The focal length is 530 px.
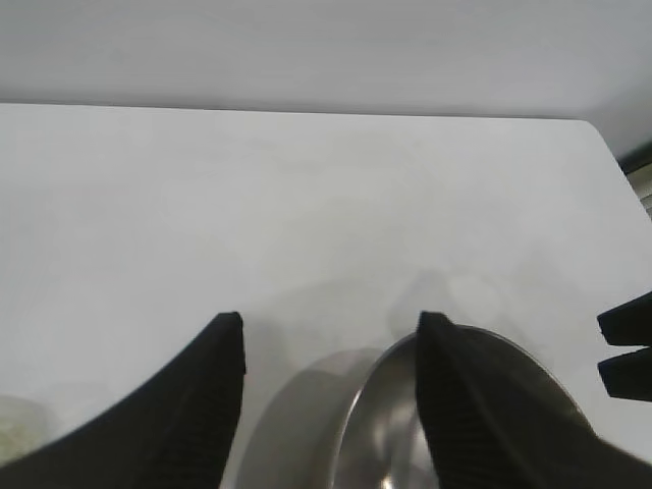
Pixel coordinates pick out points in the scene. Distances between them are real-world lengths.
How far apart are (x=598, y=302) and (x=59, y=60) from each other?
51.6 centimetres

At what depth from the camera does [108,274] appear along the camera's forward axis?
1.051 feet

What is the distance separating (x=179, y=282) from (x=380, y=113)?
287 mm

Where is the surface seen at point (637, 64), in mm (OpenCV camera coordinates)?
(362, -198, 632)

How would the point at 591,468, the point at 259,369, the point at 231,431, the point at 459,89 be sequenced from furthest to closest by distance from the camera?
the point at 459,89 > the point at 259,369 > the point at 231,431 > the point at 591,468

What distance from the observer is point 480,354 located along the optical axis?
98 millimetres

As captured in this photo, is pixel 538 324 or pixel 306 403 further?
pixel 538 324

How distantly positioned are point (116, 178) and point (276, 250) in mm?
120

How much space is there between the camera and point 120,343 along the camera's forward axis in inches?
12.05

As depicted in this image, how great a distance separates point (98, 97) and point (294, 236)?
0.173 m

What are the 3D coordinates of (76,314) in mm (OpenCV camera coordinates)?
(-145, 47, 301)

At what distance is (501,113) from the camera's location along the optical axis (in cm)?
62.5

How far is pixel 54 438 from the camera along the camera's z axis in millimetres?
268

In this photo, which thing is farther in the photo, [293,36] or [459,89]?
[459,89]

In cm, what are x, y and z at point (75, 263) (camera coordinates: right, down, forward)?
(-15.2, 1.9, 31.3)

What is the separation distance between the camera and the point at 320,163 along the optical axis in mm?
458

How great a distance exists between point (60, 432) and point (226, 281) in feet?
0.427

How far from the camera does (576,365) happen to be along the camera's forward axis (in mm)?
476

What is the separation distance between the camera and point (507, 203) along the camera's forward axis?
0.547 metres

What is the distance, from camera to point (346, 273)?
415 millimetres

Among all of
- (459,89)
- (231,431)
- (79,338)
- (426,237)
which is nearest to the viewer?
(231,431)

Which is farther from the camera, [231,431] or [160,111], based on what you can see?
[160,111]

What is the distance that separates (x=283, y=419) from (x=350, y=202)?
0.193m
